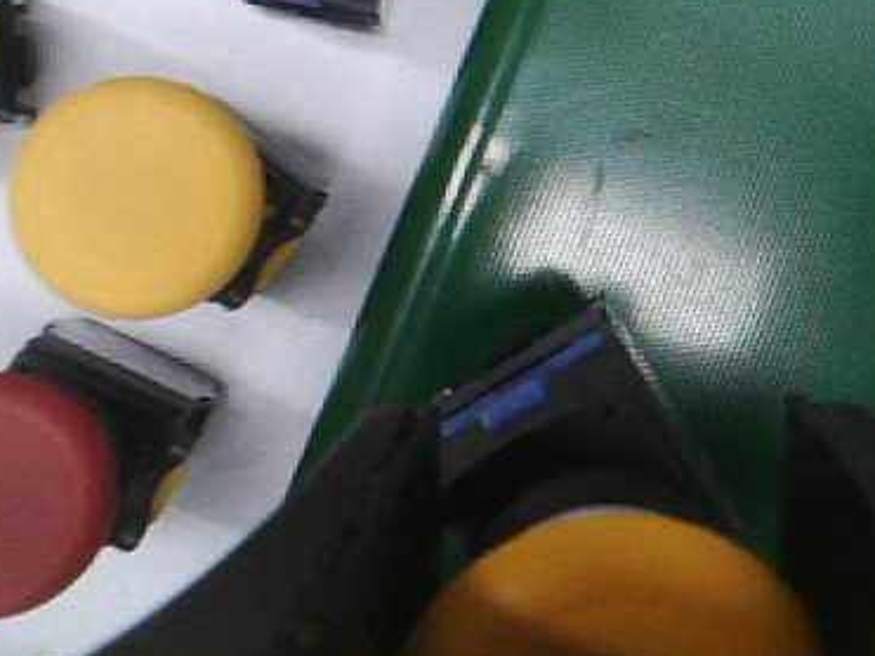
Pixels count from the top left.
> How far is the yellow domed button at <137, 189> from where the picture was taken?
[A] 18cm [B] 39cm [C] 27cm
A
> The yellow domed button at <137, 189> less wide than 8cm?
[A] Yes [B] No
A
